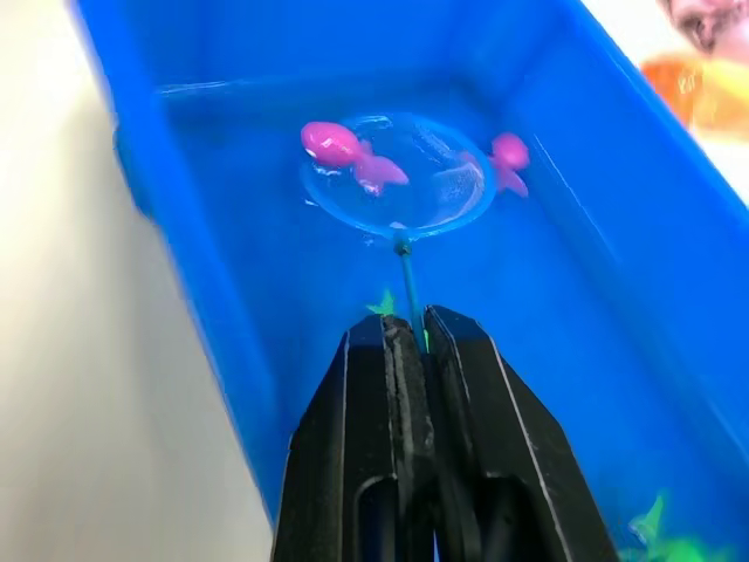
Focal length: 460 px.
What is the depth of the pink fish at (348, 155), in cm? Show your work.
Real size ≈ 4.2 cm
Edges: (303, 126), (391, 183)
Size in the image = √((391 - 303)² + (183 - 126)²) = 105 px
Distance = focal length × real size / size in the image = 460 × 4.2 / 105 = 18.4 cm
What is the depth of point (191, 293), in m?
0.099
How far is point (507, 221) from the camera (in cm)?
22.0
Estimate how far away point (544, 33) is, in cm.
21.4
